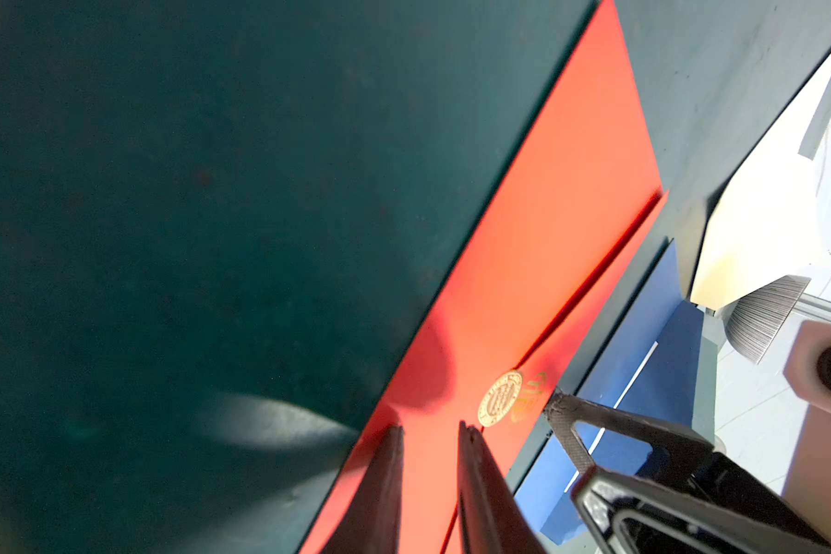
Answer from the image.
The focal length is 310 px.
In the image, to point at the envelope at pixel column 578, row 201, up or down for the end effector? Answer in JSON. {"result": "up"}
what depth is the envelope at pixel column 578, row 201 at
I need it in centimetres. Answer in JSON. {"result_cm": 10.8}
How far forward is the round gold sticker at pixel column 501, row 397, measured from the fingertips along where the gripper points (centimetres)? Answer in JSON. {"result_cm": 3.0}
